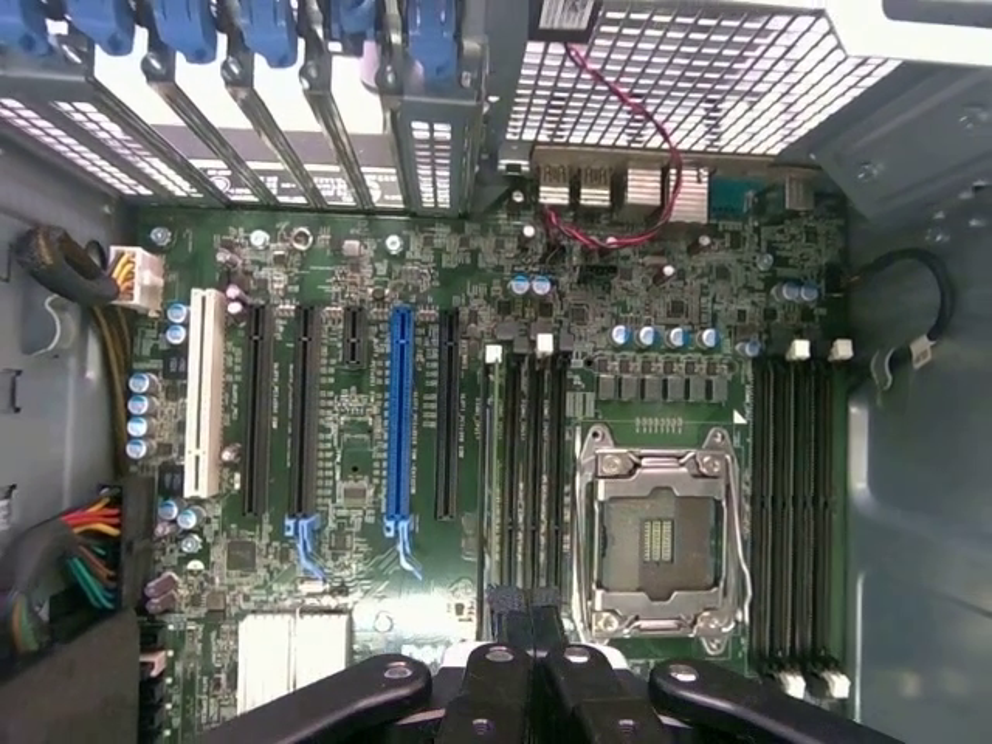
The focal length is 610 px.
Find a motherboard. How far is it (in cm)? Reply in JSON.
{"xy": [408, 419], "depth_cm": 26.5}
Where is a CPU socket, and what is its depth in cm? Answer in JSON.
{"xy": [659, 564], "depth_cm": 27.4}
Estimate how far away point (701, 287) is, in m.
0.282
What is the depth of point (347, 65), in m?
0.164
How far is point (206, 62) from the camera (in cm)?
15.8
